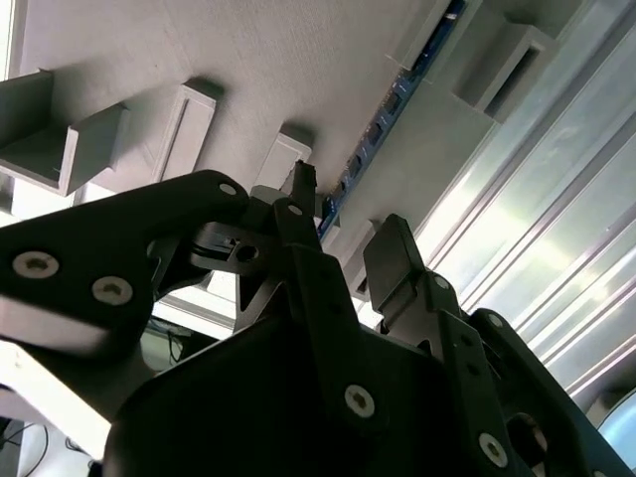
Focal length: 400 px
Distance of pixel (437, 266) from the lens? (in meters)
The depth is 0.239 meters.
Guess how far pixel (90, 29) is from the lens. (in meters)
That's 0.170 meters.
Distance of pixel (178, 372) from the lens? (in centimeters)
Approximately 6.5 centimeters.
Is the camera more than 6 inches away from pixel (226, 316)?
yep
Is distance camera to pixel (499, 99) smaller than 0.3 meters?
yep
